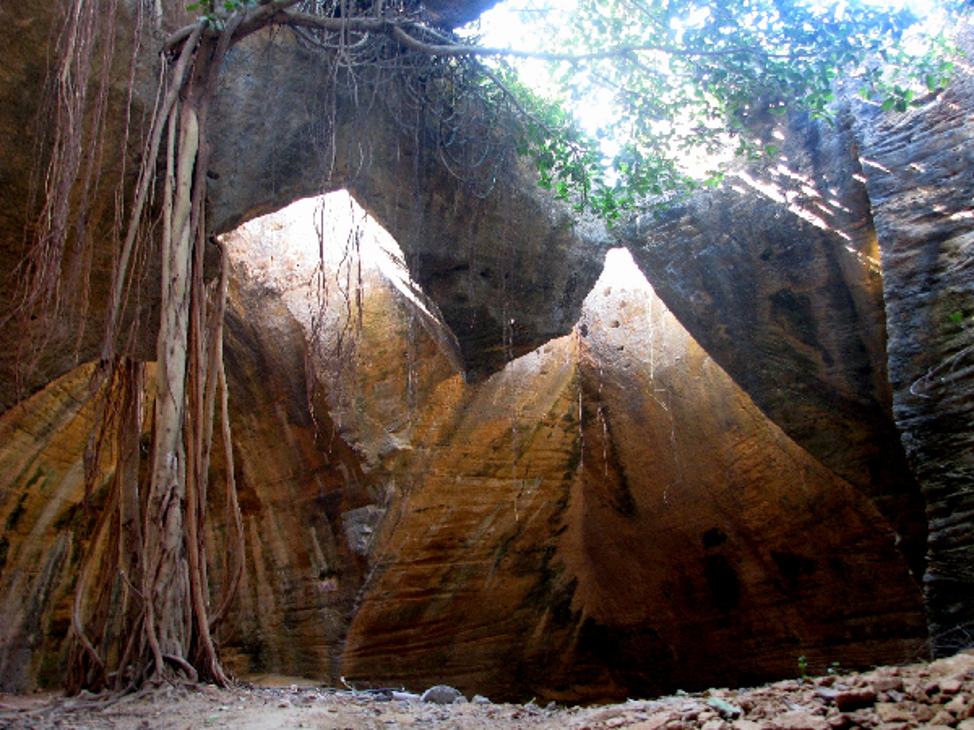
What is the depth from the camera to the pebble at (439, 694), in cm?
462.5
